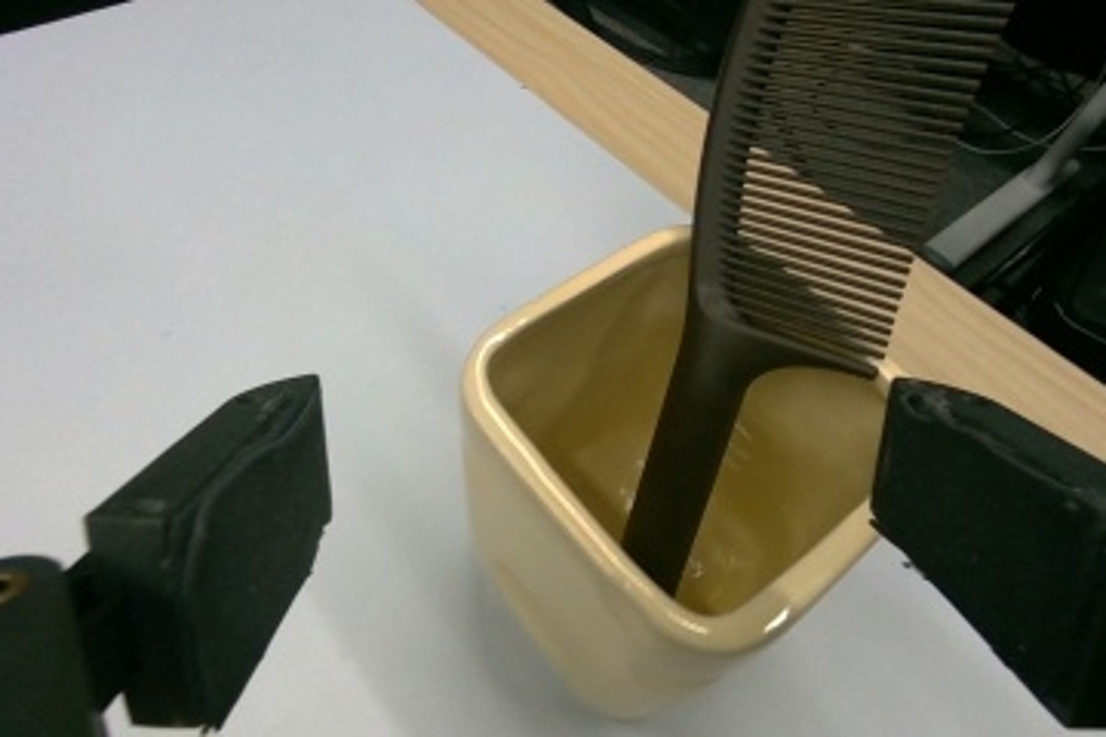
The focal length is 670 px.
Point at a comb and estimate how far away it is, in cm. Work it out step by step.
Position in the image: (852, 72)
Edges: (691, 244), (893, 317)
Size in the image = √((893 − 691)² + (317 − 244)²) = 215 px
Actual size ≈ 4.6 cm
Depth = focal length × actual size ÷ size in the image = 670 × 4.6 ÷ 215 = 14.3 cm
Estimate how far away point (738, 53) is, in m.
0.14
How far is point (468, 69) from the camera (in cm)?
39.0
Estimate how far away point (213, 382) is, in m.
0.26
